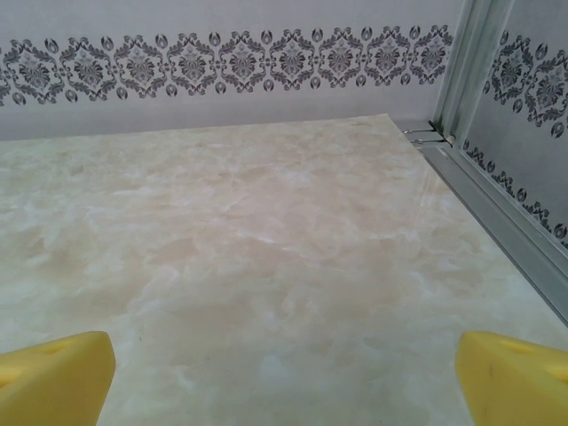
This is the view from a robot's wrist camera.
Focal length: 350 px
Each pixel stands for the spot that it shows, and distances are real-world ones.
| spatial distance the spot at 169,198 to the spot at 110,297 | 4.1 inches |
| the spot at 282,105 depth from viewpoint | 16.7 inches |
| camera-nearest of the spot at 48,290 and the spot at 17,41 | the spot at 48,290 |
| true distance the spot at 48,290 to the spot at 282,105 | 12.2 inches |
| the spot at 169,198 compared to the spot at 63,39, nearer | the spot at 169,198 |
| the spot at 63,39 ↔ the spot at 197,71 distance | 5.5 inches |
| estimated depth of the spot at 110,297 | 8.8 inches |
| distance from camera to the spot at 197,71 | 15.6 inches |
